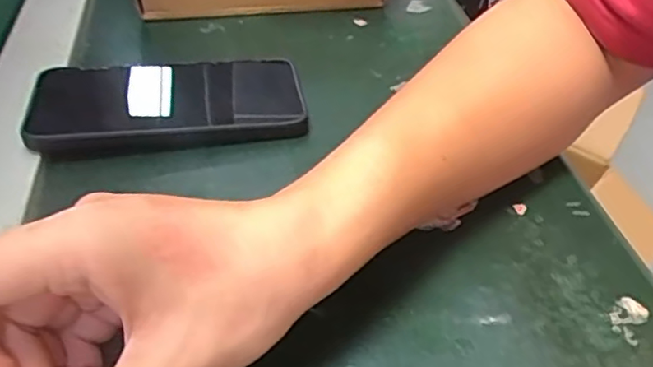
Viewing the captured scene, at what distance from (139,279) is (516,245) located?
0.619 ft

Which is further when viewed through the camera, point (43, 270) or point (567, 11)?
point (567, 11)

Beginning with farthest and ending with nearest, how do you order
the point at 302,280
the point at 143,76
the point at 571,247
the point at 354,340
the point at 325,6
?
the point at 325,6
the point at 143,76
the point at 571,247
the point at 354,340
the point at 302,280

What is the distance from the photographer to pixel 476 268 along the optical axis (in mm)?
290

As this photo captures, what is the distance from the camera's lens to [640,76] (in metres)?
0.355

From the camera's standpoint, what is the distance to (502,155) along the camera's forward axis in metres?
0.302

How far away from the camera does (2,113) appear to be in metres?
0.425

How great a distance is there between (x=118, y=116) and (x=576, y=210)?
0.266 m

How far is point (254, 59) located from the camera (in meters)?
0.407

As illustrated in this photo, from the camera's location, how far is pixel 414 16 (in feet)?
1.596

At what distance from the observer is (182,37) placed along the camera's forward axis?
45.7 cm

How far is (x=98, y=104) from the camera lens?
367mm

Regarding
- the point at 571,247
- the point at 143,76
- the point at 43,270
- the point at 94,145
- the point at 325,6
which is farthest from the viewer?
the point at 325,6

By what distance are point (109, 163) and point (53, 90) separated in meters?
0.064

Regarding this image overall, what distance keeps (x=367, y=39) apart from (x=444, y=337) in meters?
0.264

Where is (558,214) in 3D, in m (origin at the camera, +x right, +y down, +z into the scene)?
(0.123, 0.016, 0.321)

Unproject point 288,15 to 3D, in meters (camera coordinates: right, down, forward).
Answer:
(-0.030, -0.133, 0.477)

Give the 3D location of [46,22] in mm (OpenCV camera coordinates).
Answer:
(-201, -115, 434)

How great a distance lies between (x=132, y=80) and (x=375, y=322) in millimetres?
221

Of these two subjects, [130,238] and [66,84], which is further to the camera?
[66,84]

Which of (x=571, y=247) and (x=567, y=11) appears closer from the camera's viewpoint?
(x=571, y=247)

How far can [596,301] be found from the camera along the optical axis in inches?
10.94

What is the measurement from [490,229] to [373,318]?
0.282 feet
